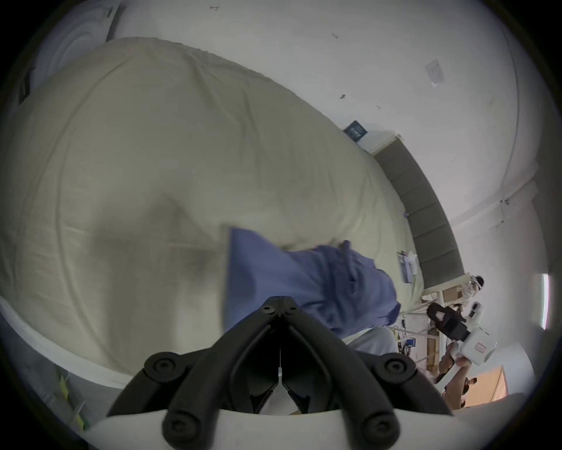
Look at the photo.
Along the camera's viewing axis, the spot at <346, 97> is 85.3 cm out.
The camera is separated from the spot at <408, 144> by 113.7 cm.
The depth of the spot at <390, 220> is 61.7 cm.
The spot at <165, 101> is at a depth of 21.3 cm.
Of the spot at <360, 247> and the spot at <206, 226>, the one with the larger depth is the spot at <360, 247>.
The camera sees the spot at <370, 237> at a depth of 43.0 cm.
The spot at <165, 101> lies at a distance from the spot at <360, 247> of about 53.9 cm.
